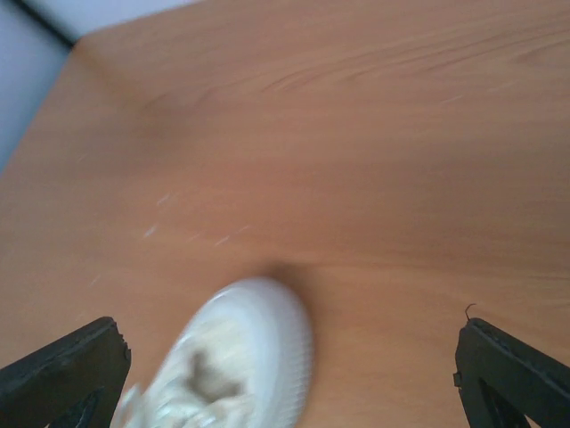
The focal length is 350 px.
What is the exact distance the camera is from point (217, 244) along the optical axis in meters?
0.331

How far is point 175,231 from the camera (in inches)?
14.23

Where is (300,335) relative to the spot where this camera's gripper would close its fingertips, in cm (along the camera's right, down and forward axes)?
(1.0, 5.3, 15.2)

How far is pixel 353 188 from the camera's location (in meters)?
0.295

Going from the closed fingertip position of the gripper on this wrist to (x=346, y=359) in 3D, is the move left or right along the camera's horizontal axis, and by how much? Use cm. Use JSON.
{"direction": "right", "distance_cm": 4.2}

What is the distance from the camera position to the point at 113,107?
1.699 ft

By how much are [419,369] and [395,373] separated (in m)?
0.016

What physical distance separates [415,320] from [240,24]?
423mm

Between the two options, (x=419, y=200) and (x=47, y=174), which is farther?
(x=47, y=174)

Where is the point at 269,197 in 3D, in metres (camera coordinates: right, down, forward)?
(-0.015, -0.015, 0.328)

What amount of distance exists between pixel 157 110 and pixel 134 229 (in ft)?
0.571

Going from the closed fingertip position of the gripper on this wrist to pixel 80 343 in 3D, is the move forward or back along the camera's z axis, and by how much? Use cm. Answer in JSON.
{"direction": "back", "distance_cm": 2.1}

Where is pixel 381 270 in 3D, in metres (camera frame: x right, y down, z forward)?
(0.071, 0.042, 0.258)

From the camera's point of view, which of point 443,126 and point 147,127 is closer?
point 443,126

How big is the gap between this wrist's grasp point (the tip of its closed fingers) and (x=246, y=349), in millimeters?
143

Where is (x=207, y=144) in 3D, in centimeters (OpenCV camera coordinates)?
(-8.9, -7.9, 39.6)

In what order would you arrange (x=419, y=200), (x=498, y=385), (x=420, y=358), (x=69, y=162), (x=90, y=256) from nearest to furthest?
1. (x=498, y=385)
2. (x=420, y=358)
3. (x=419, y=200)
4. (x=90, y=256)
5. (x=69, y=162)

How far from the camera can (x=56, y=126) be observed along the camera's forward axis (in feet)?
1.880

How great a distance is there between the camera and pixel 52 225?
461 millimetres

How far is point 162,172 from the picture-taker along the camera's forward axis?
1.339ft

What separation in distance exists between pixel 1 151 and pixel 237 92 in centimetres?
53.1

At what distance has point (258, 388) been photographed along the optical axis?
0.217 meters

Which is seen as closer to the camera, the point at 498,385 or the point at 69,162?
the point at 498,385

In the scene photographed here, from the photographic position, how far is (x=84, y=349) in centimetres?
7.5

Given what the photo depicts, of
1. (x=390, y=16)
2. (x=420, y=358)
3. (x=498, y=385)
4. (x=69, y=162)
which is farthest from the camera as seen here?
(x=69, y=162)

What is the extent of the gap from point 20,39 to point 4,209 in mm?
353

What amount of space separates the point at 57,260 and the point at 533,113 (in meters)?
0.512
